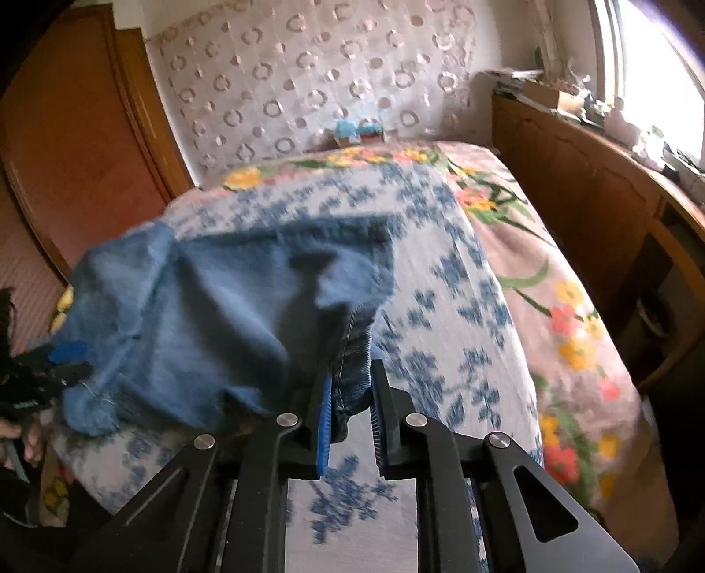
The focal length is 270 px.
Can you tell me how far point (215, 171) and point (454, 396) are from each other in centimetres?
242.5

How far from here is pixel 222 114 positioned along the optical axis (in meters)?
1.593

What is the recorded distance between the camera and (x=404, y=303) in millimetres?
209

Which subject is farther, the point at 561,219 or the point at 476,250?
the point at 561,219

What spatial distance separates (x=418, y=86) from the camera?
1463 millimetres

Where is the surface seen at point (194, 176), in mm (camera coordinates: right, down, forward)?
(-1274, -1042, 1909)

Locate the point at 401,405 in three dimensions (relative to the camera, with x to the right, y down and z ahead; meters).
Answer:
(0.019, 0.035, 0.085)

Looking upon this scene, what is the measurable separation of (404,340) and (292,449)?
0.436 ft

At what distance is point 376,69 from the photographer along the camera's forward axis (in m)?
1.402

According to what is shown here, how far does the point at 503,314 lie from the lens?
0.183 meters

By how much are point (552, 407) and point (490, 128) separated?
2148mm

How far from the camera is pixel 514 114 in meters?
1.141

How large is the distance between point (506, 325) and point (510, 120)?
1.789 meters

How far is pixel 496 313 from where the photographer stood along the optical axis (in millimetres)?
185

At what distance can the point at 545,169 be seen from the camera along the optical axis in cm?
103.0

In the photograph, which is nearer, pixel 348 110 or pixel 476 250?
pixel 476 250

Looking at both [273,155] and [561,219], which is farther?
[273,155]
